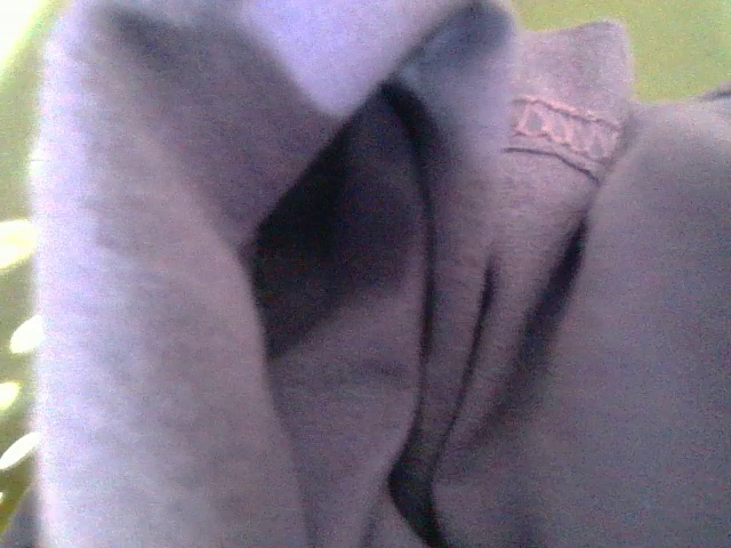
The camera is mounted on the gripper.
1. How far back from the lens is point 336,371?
approx. 7.5 centimeters
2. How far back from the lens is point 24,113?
approx. 13.1 centimeters
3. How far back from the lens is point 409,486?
approx. 7.7 centimeters
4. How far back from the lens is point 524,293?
approx. 8.1 centimeters
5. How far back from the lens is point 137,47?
approx. 6.2 centimeters
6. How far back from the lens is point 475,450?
approx. 7.5 centimeters
